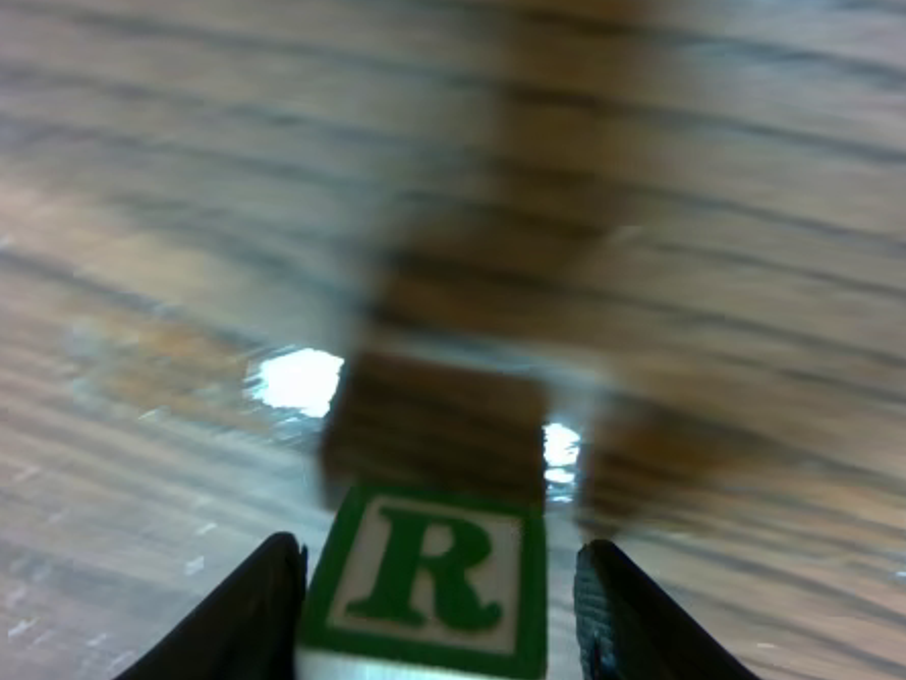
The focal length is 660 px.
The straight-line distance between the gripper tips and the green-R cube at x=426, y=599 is 0.016 m.
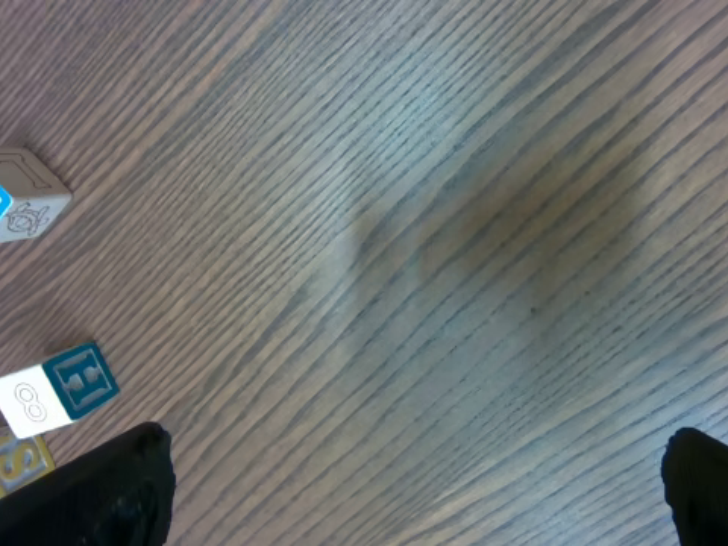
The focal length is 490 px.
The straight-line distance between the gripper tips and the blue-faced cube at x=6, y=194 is 0.217 m.
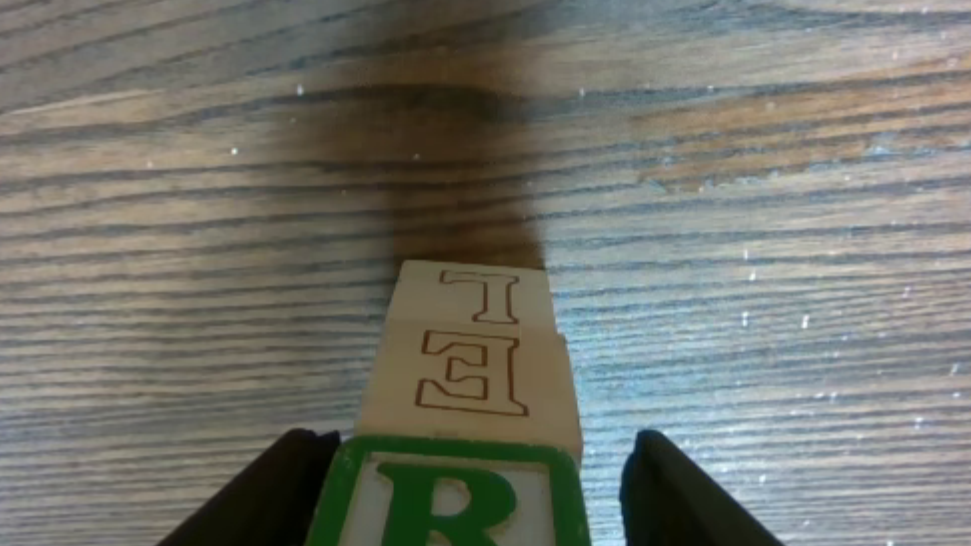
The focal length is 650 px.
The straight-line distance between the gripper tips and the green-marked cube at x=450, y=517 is 0.026 m.
